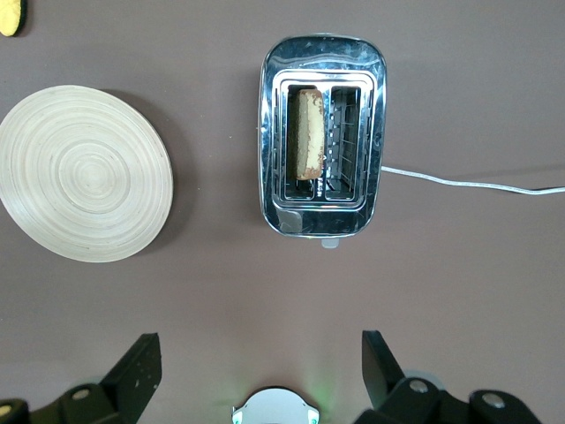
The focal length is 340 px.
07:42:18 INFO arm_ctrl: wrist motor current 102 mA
<question>The point at (511, 165) — depth? A rough figure will do.</question>
<answer>around 0.61 metres</answer>
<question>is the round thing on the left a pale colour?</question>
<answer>yes, it's a pale cream colour.</answer>
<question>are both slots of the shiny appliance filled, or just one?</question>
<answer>just the left slot is filled, and the right one is empty.</answer>
<question>Tell me which of the point at (475, 276) and the point at (16, 124) is more distant from the lens.</question>
<answer>the point at (475, 276)</answer>
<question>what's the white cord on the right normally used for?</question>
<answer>carrying electricity</answer>
<question>Which is nearer to the camera, would you say: the toaster seen at (323, 138) or the plate seen at (84, 173)?</question>
<answer>the toaster</answer>
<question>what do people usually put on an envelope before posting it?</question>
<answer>a stamp and an address</answer>
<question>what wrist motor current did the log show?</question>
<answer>the log showed a wrist motor current of 102 mA.</answer>
<question>Am I right that the point at (314, 81) is closer to the camera than the point at (411, 245), or not?</question>
<answer>yes</answer>
